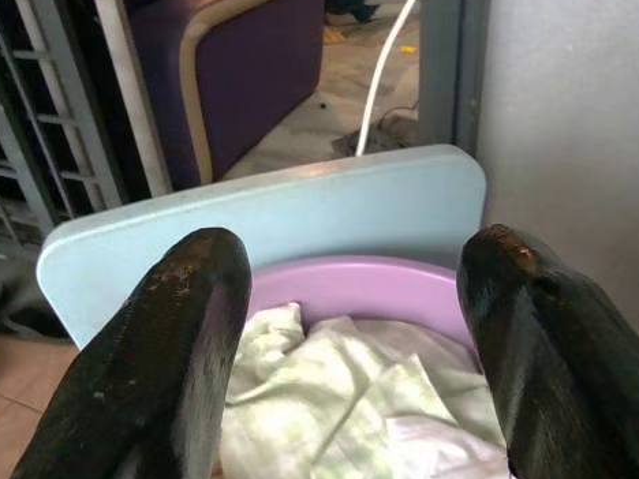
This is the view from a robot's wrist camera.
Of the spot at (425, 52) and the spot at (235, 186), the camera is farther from the spot at (425, 52).
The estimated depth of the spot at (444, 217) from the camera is 47.7cm.
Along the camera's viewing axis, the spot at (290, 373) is 38.6cm out.
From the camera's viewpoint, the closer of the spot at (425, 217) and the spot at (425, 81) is the spot at (425, 217).
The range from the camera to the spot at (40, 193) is 116.4cm.
